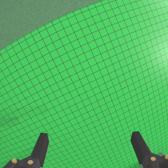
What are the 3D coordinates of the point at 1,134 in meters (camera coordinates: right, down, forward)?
(-0.146, 0.088, 0.222)

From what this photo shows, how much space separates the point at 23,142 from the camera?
9.12 inches

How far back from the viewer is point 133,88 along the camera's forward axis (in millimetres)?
232

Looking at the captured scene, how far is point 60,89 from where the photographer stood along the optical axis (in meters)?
0.21

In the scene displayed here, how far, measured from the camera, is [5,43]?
980 mm

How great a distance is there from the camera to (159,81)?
23.6 cm

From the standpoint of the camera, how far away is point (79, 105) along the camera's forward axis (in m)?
0.23

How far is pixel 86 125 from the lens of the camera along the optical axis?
9.38 inches

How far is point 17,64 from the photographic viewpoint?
0.20m

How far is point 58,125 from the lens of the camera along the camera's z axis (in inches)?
9.09
